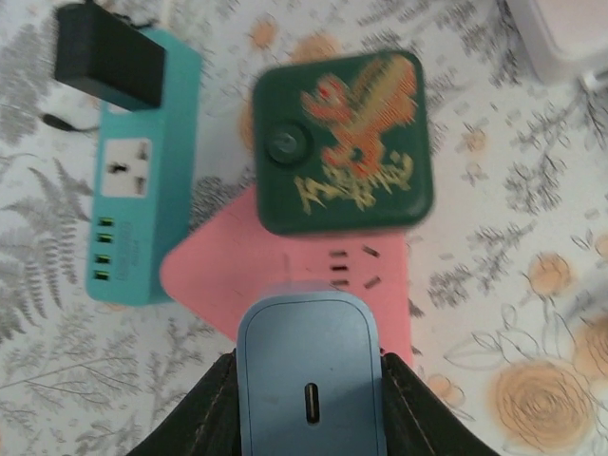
### Determine whether the spot at pixel [556, 38] is positioned farther from the camera than the spot at pixel [262, 222]. Return a boolean.
True

### camera to the spot at pixel [209, 150] distance pls
Give it in inches.
Roughly 9.9 inches.

### Is the spot at pixel [142, 194] further back in the scene than the spot at pixel [42, 136]? Return a boolean.
False

### I'm trying to figure out how much farther back the spot at pixel [483, 94] is than the spot at pixel [561, 68]. Any idea? Give it in inches.
by 1.2 inches

